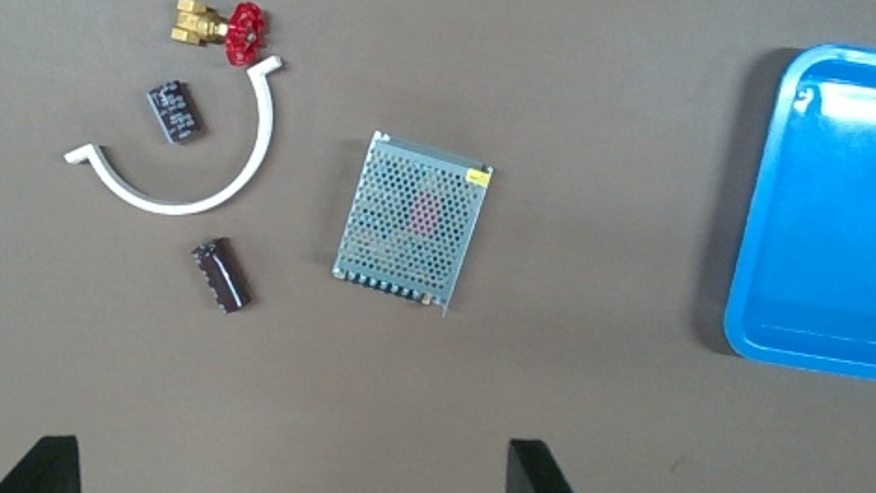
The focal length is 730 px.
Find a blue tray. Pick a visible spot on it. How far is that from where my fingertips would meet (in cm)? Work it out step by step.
Where the fingertips would meet: pixel (293, 479), depth ≈ 16.4 cm
Blue tray: pixel (858, 200), depth ≈ 60.7 cm
Forward = object depth − fingertip depth = 60.7 − 16.4 = 44.3 cm
Right of the fingertips ≈ 45.0 cm
Down from the fingertips ≈ -6.6 cm
Distance = √(forward² + right² + down²) = √(44.3² + 45.0² + (-6.6)²) = 63.5 cm
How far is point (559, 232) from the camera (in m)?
0.625
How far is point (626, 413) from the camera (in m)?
0.644
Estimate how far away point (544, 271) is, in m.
0.630
